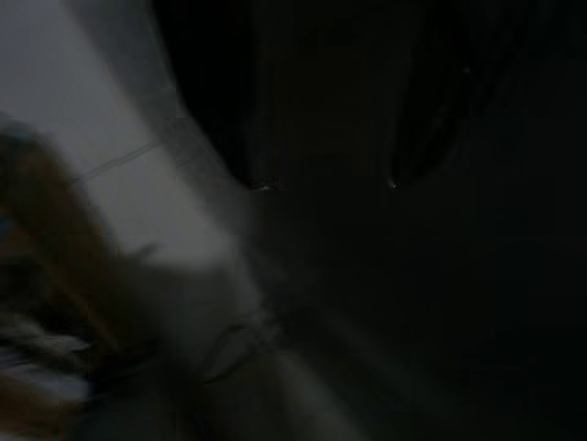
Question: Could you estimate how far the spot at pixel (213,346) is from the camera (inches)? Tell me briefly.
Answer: Along the camera's viewing axis, the spot at pixel (213,346) is 36.0 in out.

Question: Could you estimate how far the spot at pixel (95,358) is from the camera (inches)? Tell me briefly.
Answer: Along the camera's viewing axis, the spot at pixel (95,358) is 32.8 in out.

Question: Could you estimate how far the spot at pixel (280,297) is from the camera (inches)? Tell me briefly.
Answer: Along the camera's viewing axis, the spot at pixel (280,297) is 31.3 in out.

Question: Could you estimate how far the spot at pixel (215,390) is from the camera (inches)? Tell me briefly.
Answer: Along the camera's viewing axis, the spot at pixel (215,390) is 36.2 in out.

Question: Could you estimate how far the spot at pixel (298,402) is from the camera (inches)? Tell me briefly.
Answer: Along the camera's viewing axis, the spot at pixel (298,402) is 33.4 in out.

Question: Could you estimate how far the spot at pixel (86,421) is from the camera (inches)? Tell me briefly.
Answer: Along the camera's viewing axis, the spot at pixel (86,421) is 33.2 in out.

